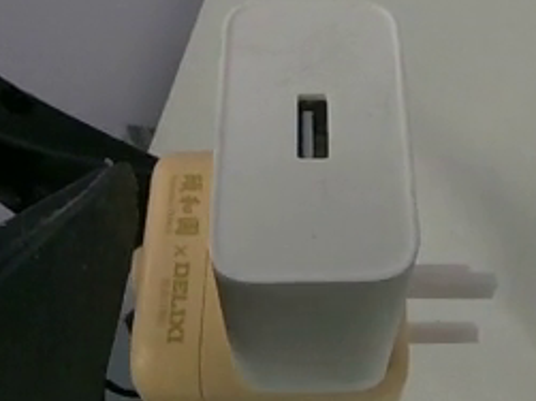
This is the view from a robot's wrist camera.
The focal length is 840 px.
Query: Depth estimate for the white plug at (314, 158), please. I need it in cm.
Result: 13.1
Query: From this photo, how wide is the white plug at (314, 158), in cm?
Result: 3.0
